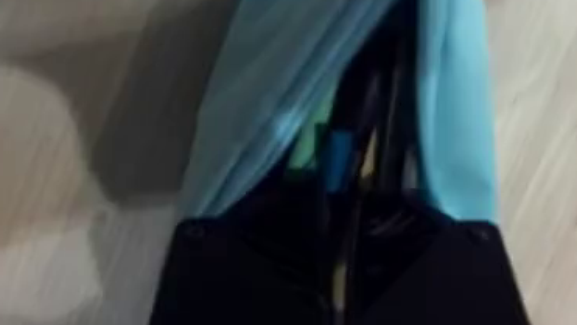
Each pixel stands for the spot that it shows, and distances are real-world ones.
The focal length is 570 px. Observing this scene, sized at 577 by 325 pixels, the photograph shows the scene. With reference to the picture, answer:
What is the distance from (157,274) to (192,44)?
0.097 m

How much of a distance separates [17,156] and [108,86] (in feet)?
0.137

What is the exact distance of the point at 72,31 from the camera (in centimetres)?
21.4

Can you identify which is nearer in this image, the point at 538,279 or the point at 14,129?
the point at 14,129

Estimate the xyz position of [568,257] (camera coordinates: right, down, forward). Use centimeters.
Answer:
(15.3, 5.2, 30.1)

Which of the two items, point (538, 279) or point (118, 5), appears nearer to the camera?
point (118, 5)

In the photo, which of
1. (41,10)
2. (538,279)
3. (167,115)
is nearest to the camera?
(41,10)

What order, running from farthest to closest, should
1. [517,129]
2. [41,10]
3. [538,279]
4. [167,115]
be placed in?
[538,279] > [517,129] > [167,115] > [41,10]

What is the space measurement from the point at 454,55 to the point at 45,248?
171 millimetres

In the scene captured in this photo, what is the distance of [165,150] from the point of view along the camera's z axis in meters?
0.233

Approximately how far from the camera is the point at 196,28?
8.82 inches

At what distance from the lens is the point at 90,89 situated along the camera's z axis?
220 mm

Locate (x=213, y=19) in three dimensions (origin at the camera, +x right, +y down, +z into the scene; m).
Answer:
(-0.029, -0.056, 0.225)

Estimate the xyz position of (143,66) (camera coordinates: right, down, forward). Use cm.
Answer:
(-5.5, -3.7, 22.3)

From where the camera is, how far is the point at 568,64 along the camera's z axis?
0.270 meters

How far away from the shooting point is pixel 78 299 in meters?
0.240

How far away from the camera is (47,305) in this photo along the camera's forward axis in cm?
23.7

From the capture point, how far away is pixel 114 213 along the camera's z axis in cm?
23.5

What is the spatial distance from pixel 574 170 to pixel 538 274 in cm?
5.9

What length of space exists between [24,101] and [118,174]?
0.043 metres

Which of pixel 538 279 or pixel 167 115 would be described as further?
pixel 538 279

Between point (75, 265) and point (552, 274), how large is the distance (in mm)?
238

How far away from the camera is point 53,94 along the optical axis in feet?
0.715
